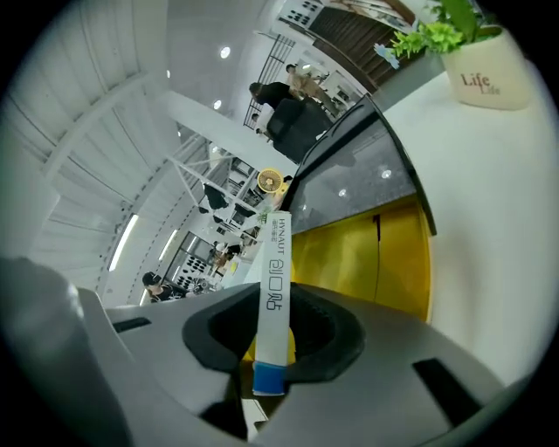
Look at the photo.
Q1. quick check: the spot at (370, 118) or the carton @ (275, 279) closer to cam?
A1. the carton @ (275, 279)

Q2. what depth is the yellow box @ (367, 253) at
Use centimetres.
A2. 12.5 centimetres

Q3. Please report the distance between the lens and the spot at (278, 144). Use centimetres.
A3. 106.3 centimetres

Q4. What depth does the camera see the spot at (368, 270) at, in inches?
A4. 4.5 inches

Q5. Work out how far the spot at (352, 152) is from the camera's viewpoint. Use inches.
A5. 5.9 inches

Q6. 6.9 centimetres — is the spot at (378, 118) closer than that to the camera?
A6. no

